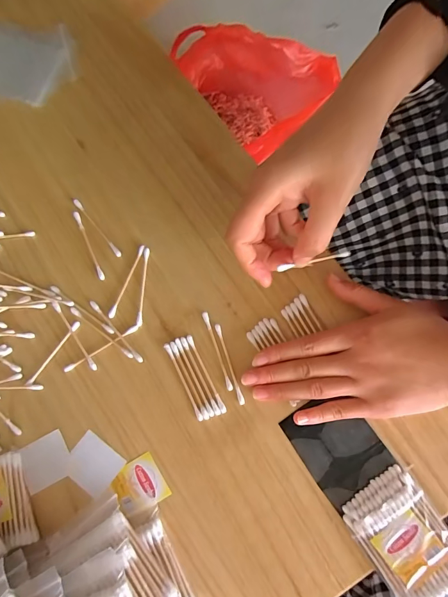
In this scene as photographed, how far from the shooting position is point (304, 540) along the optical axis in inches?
10.19

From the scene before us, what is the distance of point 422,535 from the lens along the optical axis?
24.9cm

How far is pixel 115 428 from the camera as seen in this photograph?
291 mm

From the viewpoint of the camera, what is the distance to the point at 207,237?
346mm

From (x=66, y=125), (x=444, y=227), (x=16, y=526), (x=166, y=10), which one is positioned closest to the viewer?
(x=16, y=526)

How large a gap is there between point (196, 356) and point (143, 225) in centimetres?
13.4

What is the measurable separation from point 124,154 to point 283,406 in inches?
11.34

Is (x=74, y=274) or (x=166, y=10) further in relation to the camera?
(x=166, y=10)

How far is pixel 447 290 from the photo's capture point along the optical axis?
35.0 cm

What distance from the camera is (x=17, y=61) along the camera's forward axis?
419 millimetres

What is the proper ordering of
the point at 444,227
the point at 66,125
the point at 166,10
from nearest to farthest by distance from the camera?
the point at 444,227, the point at 66,125, the point at 166,10

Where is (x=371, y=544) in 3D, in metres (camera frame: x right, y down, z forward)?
(0.110, 0.186, 0.250)

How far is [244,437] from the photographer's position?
11.25 inches

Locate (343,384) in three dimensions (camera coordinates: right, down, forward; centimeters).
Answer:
(9.2, 6.9, 27.9)

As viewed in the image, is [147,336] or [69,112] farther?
[69,112]

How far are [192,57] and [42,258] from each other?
701 mm

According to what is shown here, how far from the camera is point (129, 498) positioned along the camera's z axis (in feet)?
0.884

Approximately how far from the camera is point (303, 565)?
0.830ft

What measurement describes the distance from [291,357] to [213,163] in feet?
0.651

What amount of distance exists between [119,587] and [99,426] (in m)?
0.122

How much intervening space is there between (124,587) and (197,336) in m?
0.188

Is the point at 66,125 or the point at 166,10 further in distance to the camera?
the point at 166,10

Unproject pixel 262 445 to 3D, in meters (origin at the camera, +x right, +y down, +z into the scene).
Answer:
(0.031, 0.122, 0.284)
